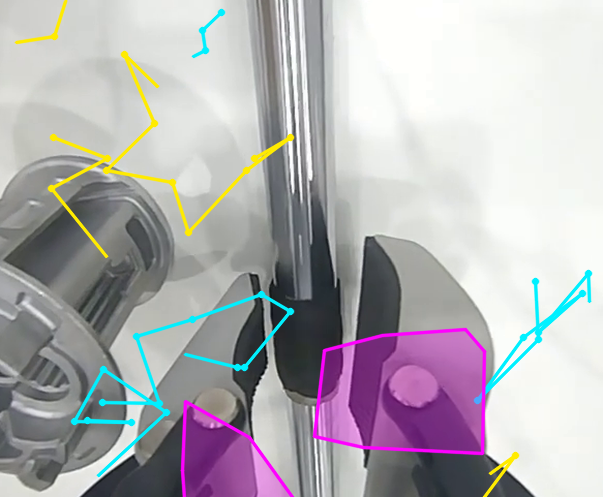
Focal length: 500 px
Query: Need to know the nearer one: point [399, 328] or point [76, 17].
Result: point [399, 328]
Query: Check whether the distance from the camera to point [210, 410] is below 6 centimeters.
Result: no
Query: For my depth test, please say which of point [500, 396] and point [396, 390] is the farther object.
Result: point [500, 396]
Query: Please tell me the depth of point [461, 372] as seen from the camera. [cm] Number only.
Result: 8.8
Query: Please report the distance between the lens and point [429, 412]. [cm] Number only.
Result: 7.8
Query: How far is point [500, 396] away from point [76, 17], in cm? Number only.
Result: 16.7
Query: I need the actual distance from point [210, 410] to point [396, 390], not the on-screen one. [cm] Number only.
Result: 3.1
